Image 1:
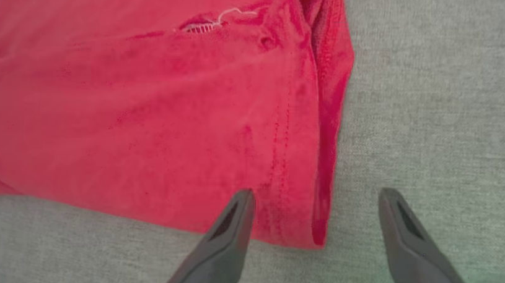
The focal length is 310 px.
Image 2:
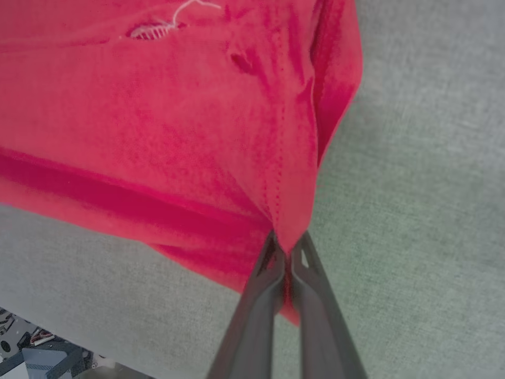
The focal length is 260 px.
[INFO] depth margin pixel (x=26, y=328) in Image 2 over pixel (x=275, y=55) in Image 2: 369 millimeters.
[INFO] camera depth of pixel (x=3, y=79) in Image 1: 220 millimeters.
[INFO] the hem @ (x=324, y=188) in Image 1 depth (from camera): 119 millimeters.
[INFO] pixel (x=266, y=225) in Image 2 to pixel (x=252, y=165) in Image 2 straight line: 28 millimeters.
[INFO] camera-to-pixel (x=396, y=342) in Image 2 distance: 122 millimeters.
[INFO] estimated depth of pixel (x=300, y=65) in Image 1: 133 millimeters.
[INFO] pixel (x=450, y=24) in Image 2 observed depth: 92 millimeters.
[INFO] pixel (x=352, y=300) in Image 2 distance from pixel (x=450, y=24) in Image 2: 127 millimeters.
